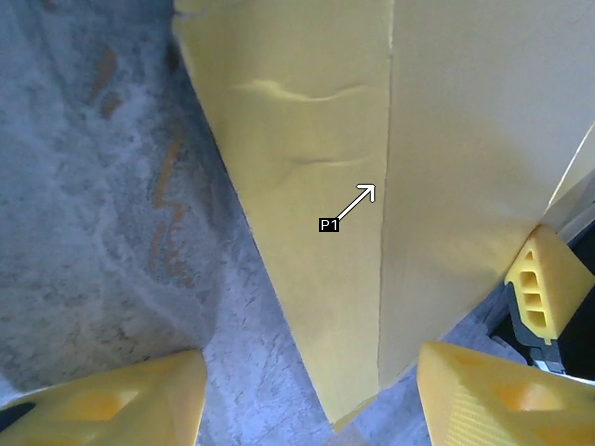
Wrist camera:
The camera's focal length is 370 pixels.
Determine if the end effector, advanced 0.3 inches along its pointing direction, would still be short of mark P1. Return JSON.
{"result": true}

